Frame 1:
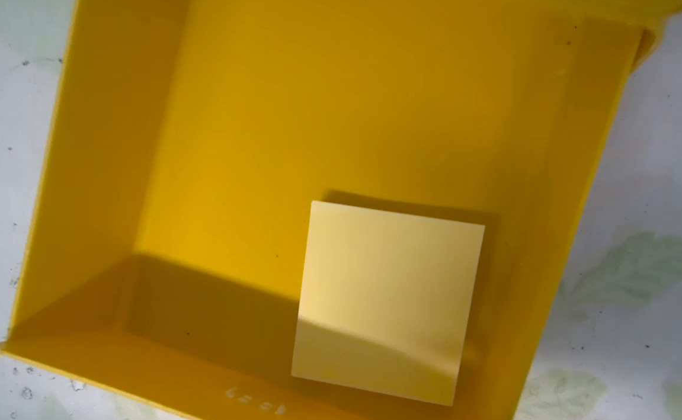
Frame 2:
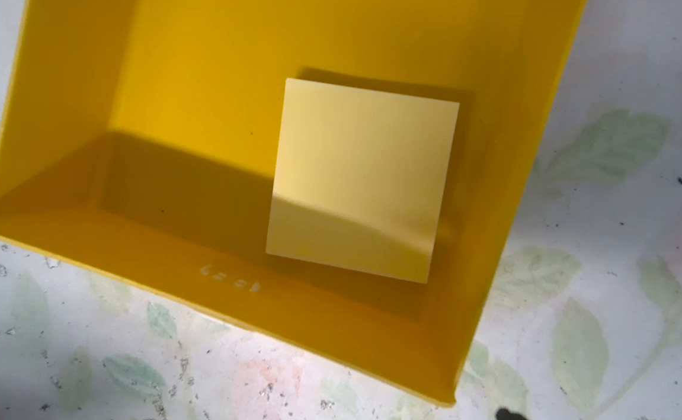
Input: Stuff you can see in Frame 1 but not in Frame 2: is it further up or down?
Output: Up
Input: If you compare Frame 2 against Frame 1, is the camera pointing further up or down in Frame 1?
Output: Up
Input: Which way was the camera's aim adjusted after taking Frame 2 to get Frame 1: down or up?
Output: Up
